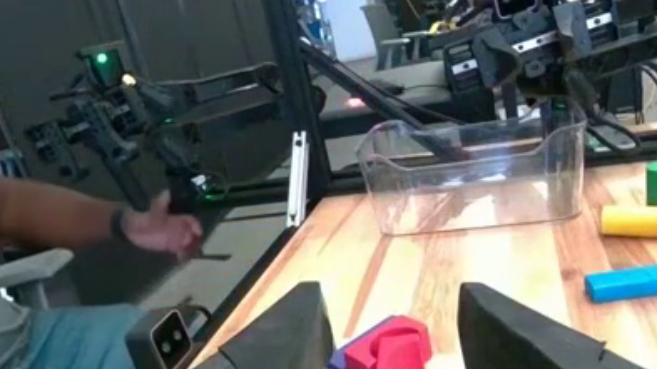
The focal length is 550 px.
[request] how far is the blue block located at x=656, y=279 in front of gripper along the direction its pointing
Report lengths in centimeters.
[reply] 29.0 cm
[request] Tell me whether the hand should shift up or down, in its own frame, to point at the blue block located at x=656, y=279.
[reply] Down
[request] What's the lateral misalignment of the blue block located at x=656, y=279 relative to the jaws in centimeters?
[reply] Right: 23.4 cm
